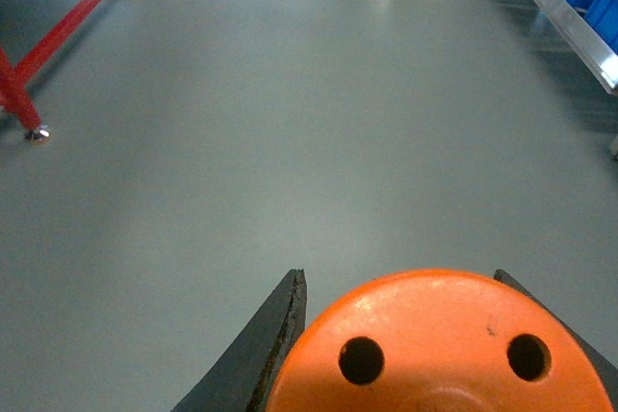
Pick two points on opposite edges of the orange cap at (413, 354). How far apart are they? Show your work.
Actual span: about 4.3 cm
Opposite edges: (290, 354), (583, 354)
Span in pixels = 583 - 290 = 293 px
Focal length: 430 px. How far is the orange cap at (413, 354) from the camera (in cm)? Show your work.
Distance from the camera = focal length * actual span / span in pixels = 430 * 4.3 / 293 = 6.3 cm
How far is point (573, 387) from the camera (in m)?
0.064
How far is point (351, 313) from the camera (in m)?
0.064
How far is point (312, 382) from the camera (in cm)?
6.1
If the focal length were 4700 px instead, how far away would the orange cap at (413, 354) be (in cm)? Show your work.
Distance from the camera = focal length * actual span / span in pixels = 4700 * 4.3 / 293 = 69.0 cm
